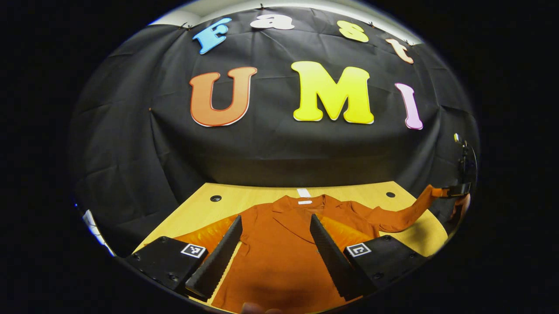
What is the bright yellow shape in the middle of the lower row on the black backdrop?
The letter M
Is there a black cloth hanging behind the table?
Yes, there is
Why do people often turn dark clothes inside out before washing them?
It helps keep the outside from fading and wearing.
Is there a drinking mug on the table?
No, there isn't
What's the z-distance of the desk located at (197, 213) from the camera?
About 45.1 centimetres.
